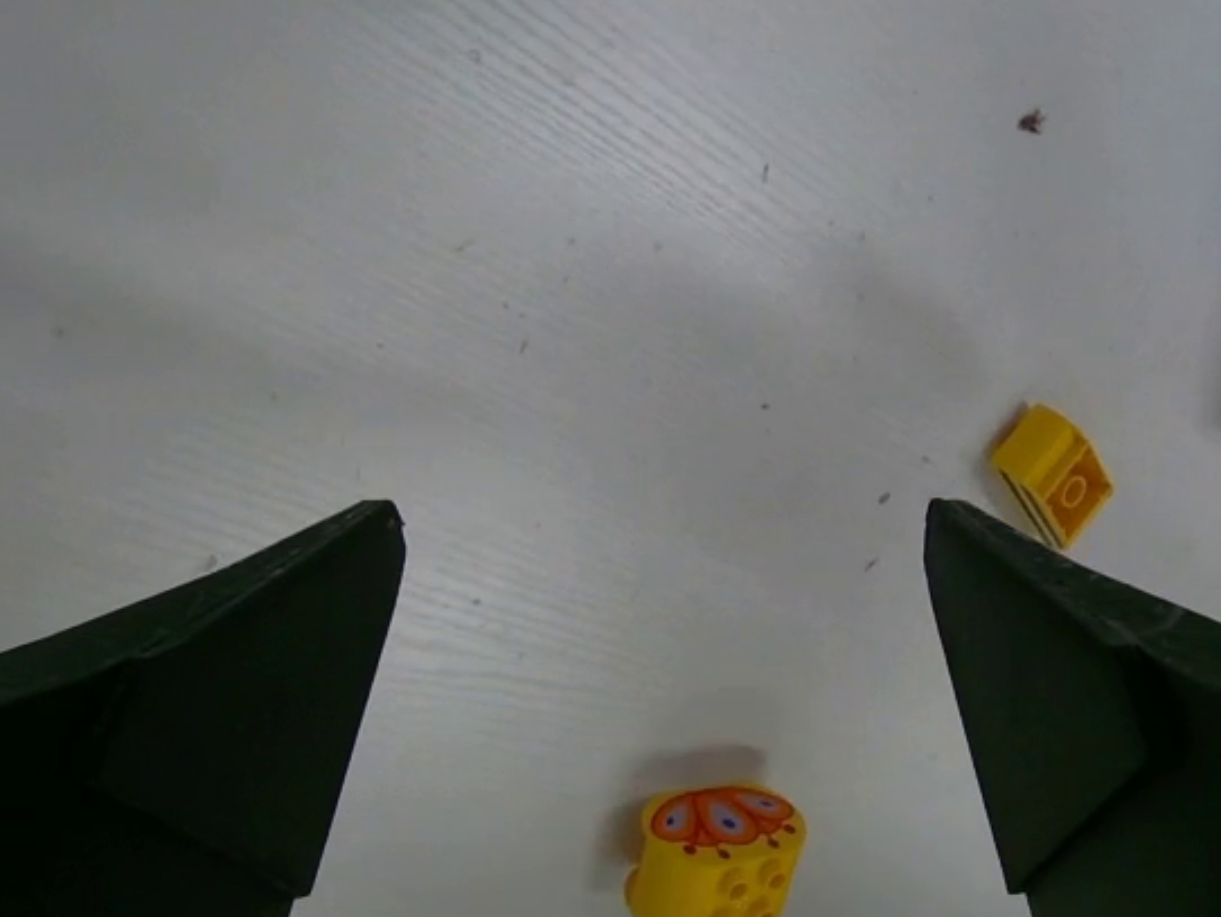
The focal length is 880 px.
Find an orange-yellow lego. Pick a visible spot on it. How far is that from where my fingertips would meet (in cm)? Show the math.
Where the fingertips would meet: pixel (656, 518), depth: about 14.9 cm
Orange-yellow lego: pixel (713, 877), depth: about 28.7 cm
Forward = object depth - fingertip depth = 28.7 - 14.9 = 13.8 cm
Right of the fingertips: about 1.3 cm
Down from the fingertips: about 13.3 cm
Straight-line distance = sqrt(forward^2 + right^2 + down^2) = sqrt(13.8^2 + 1.3^2 + 13.3^2) = 19.2 cm
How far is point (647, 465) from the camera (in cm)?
27.0
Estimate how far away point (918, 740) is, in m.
0.38
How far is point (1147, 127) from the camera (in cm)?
33.7
